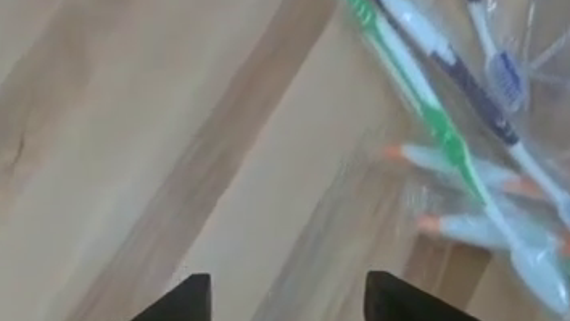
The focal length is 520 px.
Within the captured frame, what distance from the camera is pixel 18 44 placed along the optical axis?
277 mm

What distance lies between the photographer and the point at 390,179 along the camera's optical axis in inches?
10.70

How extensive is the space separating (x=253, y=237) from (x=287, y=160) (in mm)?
44

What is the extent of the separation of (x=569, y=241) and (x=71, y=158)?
0.809 feet

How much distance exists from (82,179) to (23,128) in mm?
43

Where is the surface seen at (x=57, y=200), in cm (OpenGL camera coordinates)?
(-11.5, -2.0, -25.4)

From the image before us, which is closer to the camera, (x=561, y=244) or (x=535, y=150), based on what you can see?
(x=561, y=244)

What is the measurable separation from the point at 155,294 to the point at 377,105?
150 millimetres

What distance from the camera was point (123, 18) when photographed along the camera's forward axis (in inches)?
11.28

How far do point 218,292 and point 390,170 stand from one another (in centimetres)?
10.8

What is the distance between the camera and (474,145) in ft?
0.88

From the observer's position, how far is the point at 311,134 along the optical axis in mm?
276

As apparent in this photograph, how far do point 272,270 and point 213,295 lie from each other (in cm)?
3.2

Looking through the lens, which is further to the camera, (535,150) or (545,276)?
(535,150)

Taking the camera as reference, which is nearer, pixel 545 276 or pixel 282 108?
pixel 545 276

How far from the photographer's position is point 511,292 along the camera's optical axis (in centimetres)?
26.0

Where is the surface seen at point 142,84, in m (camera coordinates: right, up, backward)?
(-0.076, 0.040, -0.276)

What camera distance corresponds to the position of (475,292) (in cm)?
25.9

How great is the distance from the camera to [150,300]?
0.802 feet

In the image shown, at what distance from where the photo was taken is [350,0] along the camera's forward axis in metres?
0.29

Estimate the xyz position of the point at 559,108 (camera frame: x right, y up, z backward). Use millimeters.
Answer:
(146, 27, -292)
